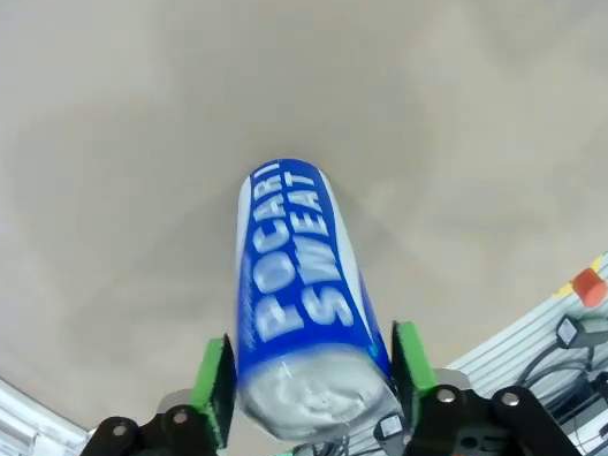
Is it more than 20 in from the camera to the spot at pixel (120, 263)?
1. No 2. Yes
1. No
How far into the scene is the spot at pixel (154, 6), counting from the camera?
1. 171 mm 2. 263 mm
1. 171 mm
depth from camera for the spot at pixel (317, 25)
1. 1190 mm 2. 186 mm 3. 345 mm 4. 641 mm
2. 186 mm
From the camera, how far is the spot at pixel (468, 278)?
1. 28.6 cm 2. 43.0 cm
1. 28.6 cm
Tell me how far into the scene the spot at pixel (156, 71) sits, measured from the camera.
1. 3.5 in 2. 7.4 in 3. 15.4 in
2. 7.4 in
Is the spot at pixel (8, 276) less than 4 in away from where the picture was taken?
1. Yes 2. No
2. No
